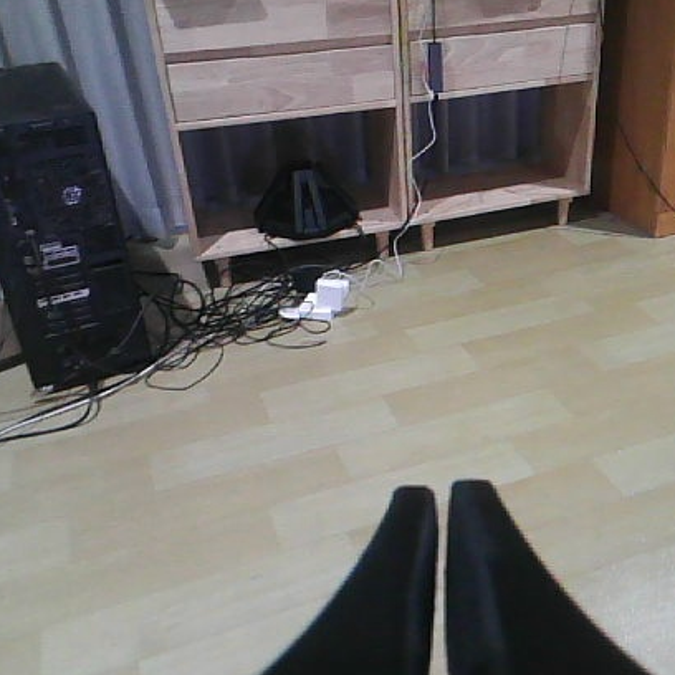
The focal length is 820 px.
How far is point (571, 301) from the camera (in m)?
2.106
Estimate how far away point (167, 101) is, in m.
1.918
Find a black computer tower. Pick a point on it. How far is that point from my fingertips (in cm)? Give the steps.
Where the fingertips would meet: pixel (443, 539), depth ≈ 12.0 cm
Black computer tower: pixel (22, 121), depth ≈ 153.9 cm
Forward = object depth − fingertip depth = 153.9 − 12.0 = 141.9 cm
Right of the fingertips ≈ -78.4 cm
Down from the fingertips ≈ -43.0 cm
Straight-line distance = √(forward² + right² + down²) = √(141.9² + (-78.4)² + (-43.0)²) = 167.7 cm
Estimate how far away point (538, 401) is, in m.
1.729
